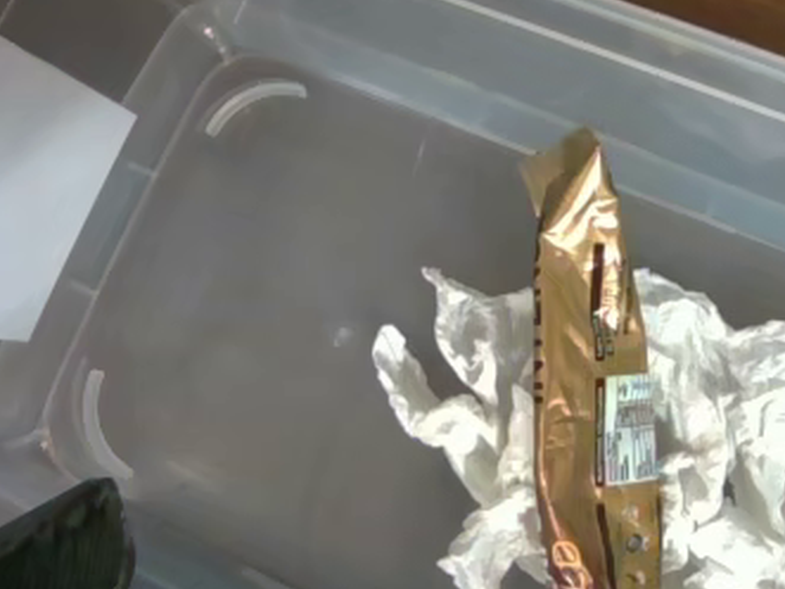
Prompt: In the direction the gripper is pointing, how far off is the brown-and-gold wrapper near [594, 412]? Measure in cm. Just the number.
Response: 9.8

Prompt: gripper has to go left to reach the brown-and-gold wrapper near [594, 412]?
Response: No.

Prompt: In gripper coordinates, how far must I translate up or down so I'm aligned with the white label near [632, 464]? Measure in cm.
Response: 7.7 down

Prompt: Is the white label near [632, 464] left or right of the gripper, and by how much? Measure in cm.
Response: 3.5 to the right

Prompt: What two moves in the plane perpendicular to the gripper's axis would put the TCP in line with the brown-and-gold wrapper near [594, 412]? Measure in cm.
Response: 2.4 to the right, 6.1 down

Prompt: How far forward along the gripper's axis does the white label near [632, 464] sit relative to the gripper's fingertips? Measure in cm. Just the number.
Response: 9.5

